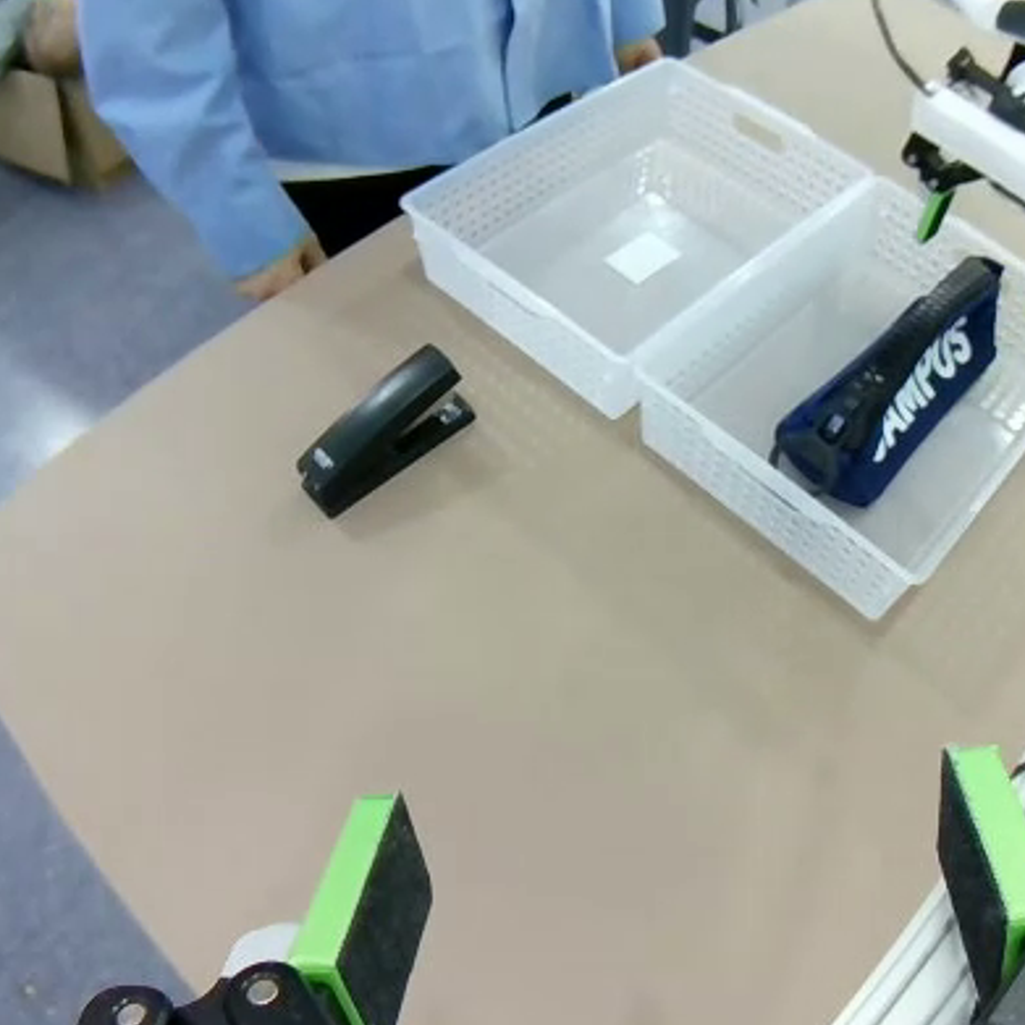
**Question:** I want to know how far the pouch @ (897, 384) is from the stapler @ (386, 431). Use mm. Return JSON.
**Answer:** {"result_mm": 311}

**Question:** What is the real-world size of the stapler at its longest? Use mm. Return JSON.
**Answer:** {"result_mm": 119}

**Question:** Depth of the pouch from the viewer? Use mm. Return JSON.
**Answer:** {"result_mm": 557}

